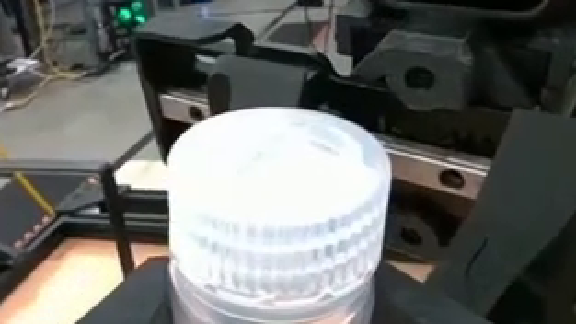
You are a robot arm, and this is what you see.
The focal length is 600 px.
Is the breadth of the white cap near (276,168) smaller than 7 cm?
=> Yes
